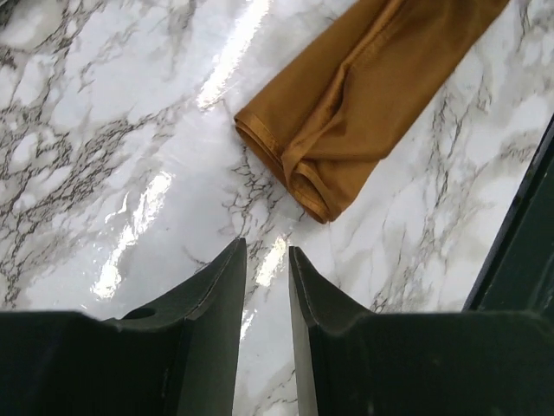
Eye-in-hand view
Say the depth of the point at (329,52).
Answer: 228 mm
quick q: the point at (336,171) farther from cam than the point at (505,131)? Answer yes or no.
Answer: No
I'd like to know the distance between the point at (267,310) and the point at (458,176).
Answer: 187 mm
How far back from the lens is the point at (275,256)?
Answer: 241 mm
